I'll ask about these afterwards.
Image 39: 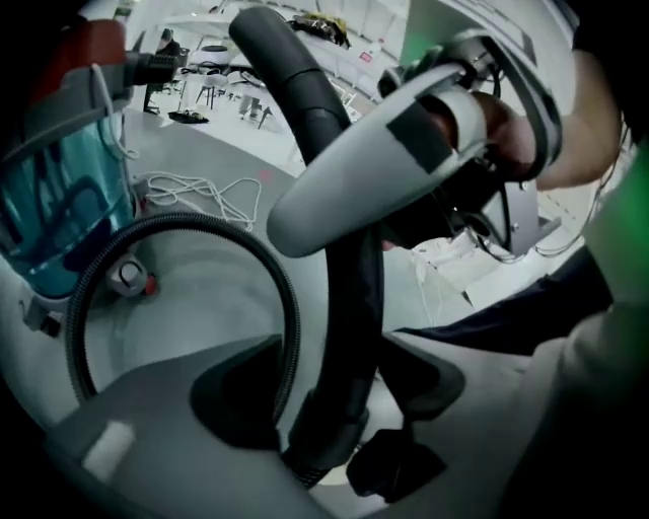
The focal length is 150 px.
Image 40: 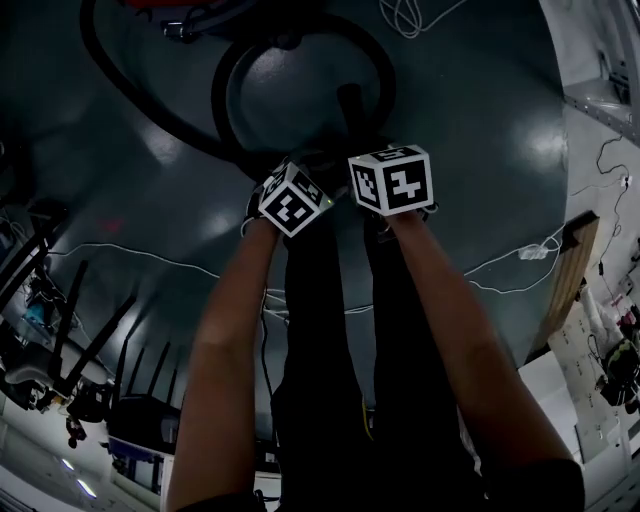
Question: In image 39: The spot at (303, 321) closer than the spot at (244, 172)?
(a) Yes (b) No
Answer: a

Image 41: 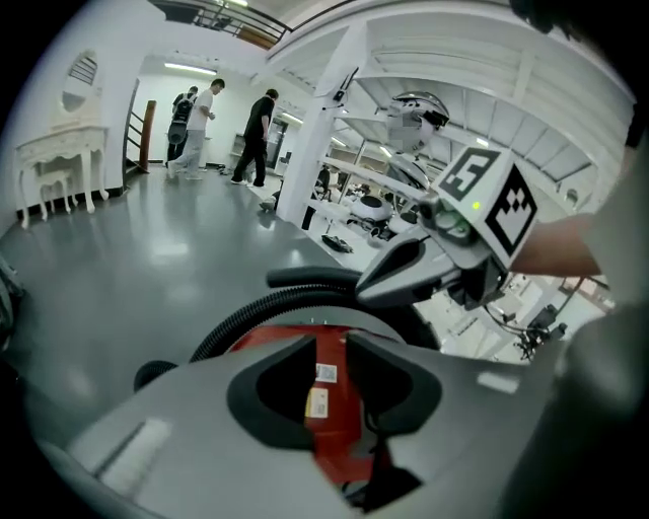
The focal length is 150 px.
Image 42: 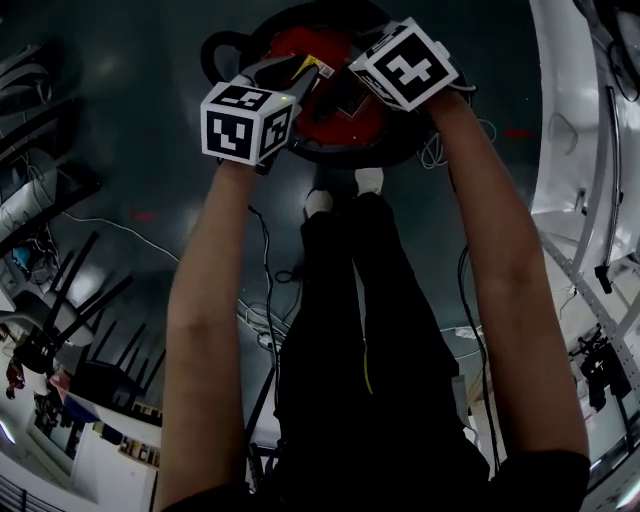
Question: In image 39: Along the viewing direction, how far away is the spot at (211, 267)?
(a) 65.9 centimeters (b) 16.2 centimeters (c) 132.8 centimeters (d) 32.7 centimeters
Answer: d

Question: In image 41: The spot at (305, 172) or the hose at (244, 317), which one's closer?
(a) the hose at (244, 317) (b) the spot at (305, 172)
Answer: a

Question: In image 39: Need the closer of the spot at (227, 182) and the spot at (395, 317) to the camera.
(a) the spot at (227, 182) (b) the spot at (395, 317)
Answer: a

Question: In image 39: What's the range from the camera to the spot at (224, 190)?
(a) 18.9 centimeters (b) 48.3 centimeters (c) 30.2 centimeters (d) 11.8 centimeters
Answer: b

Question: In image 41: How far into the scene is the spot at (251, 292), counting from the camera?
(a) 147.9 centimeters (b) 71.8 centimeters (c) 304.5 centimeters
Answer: b

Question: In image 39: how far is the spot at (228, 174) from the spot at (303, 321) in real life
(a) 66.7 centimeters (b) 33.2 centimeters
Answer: a

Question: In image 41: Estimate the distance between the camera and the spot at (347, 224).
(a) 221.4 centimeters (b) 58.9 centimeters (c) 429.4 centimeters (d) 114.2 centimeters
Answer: d

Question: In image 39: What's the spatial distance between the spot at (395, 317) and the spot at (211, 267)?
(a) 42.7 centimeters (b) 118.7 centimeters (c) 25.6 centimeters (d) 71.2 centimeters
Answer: d

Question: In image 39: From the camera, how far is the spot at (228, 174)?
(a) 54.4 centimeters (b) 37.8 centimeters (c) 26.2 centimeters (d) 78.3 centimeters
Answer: a

